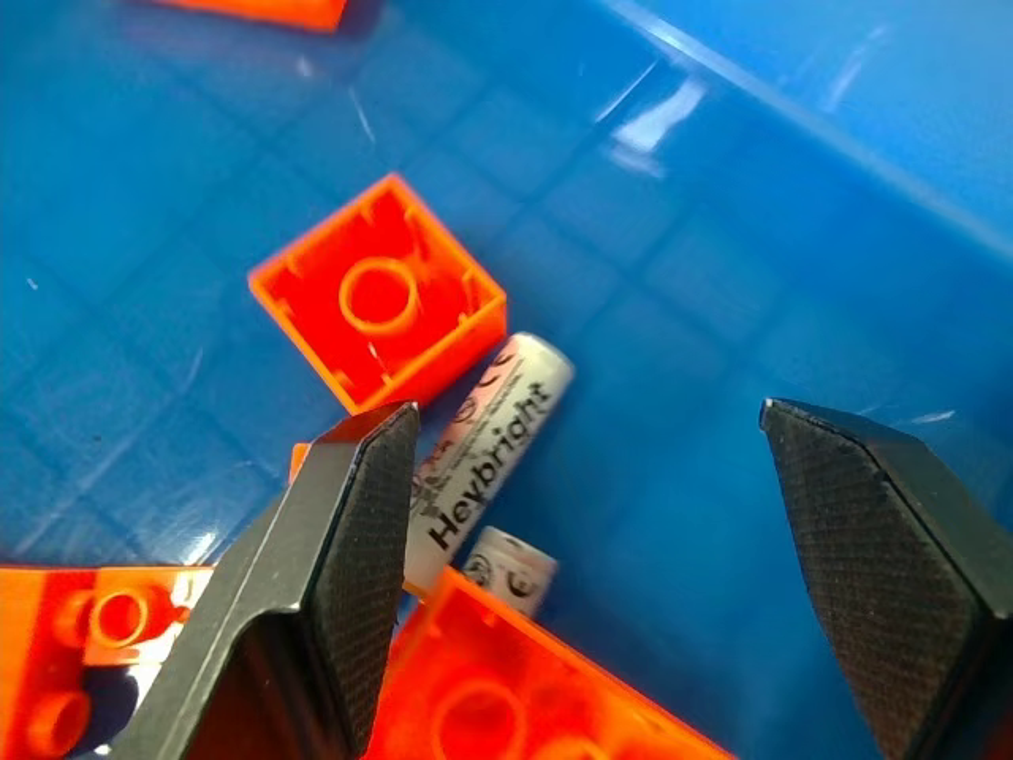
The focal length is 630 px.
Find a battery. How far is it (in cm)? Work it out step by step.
Position in the image: (504, 410)
Edges: (439, 440), (502, 483)
Span in the image = sqrt((502 - 439)^2 + (483 - 440)^2) = 76 px
Actual span: about 1.4 cm
Depth = focal length * actual span / span in the image = 630 * 1.4 / 76 = 11.6 cm
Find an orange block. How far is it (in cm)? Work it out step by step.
Position in the image: (382, 300)
Edges: (322, 223), (450, 380)
Span in the image = sqrt((450 - 322)^2 + (380 - 223)^2) = 203 px
Actual span: about 3.8 cm
Depth = focal length * actual span / span in the image = 630 * 3.8 / 203 = 11.8 cm
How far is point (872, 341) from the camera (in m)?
0.136
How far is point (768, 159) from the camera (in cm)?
14.9
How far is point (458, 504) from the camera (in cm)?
11.5
